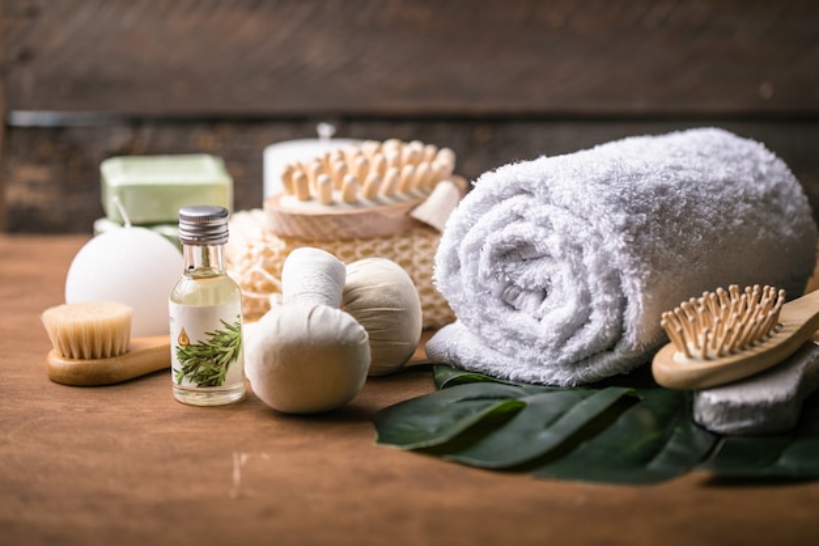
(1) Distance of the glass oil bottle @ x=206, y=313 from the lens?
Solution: 92.6 cm
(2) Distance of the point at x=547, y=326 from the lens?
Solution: 93.7 cm
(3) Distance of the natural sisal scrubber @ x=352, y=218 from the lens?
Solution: 106.5 cm
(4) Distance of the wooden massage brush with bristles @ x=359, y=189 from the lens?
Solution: 108.7 cm
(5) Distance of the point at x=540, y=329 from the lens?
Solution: 94.4 cm
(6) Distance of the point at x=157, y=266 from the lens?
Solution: 104.6 cm
